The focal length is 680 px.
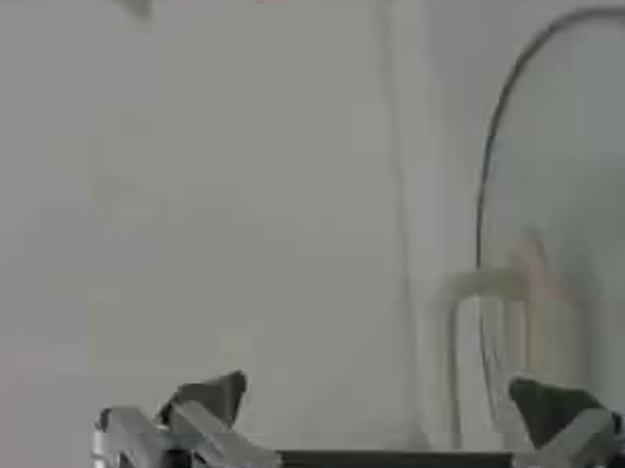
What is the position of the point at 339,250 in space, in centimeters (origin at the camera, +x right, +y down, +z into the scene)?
(2.7, 1.6, 67.6)

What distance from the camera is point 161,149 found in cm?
65.6

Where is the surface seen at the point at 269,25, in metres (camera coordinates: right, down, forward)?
(-0.040, -0.198, 0.644)

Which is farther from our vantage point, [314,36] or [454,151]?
[314,36]

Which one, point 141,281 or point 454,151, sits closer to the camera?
point 454,151

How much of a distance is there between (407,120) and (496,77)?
0.764 ft

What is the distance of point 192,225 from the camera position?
2.189 ft

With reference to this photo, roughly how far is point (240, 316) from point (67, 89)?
0.888 feet

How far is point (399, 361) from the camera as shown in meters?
0.693

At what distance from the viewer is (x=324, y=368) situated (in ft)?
2.267

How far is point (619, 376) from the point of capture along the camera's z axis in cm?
28.7

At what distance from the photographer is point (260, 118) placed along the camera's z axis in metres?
0.656

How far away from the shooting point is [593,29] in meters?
0.266

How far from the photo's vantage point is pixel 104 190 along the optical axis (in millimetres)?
659

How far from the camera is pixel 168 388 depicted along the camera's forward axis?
0.689 meters

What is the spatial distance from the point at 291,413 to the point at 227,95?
322 millimetres

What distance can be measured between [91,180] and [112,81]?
9.6 centimetres

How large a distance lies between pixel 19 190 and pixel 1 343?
15.1 cm

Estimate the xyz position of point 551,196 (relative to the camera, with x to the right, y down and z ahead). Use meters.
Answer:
(0.118, -0.018, 0.330)

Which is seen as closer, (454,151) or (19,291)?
(454,151)

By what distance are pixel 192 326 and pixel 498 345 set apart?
13.14 inches
